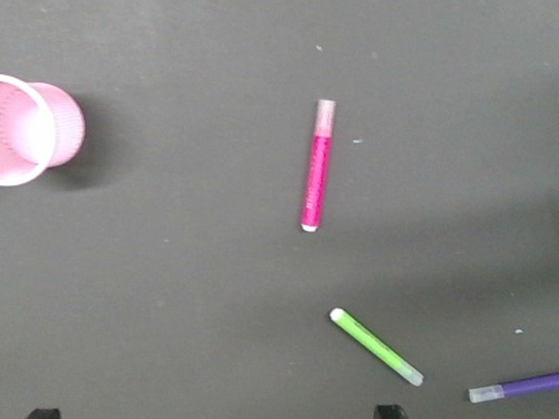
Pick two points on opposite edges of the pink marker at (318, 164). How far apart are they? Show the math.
Actual span ≈ 13.2 cm
Opposite edges: (309, 231), (328, 101)
Span in pixels = sqrt((328 - 309)^2 + (231 - 101)^2) = 131 px
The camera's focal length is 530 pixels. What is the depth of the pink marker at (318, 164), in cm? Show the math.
Distance from the camera = focal length * actual span / span in pixels = 530 * 13.2 / 131 = 53.4 cm
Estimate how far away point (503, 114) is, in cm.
53.8
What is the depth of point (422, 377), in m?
0.603
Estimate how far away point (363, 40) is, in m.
0.516
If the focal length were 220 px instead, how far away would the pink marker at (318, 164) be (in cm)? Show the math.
Distance from the camera = focal length * actual span / span in pixels = 220 * 13.2 / 131 = 22.2 cm
